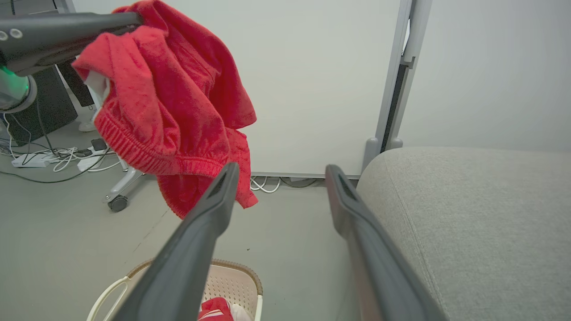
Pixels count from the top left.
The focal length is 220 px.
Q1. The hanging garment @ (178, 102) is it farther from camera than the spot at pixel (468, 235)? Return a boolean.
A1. False

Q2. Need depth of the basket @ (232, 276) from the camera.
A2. 46.4 cm

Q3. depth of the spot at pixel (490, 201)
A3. 29.5 cm

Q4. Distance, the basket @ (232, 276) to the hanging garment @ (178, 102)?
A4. 43.0 cm

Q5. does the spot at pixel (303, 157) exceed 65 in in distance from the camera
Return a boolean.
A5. False

